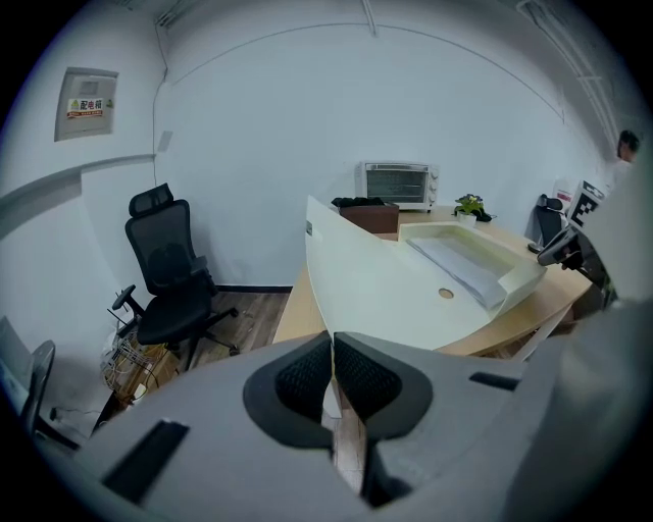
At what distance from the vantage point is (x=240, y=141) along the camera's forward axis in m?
0.827

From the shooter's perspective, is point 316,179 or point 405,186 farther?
point 316,179

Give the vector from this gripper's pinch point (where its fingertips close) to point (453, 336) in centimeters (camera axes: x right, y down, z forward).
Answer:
(16.1, 5.3, 5.0)

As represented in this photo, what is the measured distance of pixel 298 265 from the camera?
1269 mm

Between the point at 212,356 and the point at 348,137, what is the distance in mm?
1757

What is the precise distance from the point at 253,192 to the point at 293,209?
1.066ft

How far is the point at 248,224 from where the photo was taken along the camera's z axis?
1.123 meters

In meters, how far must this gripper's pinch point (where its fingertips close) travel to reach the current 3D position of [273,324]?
1.191

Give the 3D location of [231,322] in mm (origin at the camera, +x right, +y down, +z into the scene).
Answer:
(-823, 549, 1121)

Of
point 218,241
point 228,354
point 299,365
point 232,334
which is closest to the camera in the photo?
point 299,365

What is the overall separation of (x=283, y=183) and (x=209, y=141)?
69.7 centimetres

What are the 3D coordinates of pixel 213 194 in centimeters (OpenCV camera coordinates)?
(-91.2, -51.0, 100.8)

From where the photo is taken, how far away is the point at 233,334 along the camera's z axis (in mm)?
1019

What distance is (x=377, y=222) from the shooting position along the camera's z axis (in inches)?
19.62

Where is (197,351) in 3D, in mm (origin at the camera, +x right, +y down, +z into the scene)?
(-1005, 718, 860)

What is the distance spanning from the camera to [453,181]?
33.96 inches

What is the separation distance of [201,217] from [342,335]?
1560mm

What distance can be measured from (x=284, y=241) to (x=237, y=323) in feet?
2.623

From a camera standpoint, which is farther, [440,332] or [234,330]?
[234,330]

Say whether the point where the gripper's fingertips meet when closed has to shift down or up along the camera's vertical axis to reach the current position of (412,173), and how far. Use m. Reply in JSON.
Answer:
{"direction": "up", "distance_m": 0.478}

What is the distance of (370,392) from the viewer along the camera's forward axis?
0.225 ft

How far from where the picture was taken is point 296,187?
97.7 centimetres

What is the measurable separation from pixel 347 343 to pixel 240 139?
1300 mm

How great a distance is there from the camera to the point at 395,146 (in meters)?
0.808

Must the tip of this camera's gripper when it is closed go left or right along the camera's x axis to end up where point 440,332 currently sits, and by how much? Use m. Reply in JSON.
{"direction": "right", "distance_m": 0.143}

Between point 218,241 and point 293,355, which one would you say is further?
point 218,241

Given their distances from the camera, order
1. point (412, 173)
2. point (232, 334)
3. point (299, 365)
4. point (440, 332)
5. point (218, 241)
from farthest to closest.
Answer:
point (218, 241)
point (232, 334)
point (412, 173)
point (440, 332)
point (299, 365)
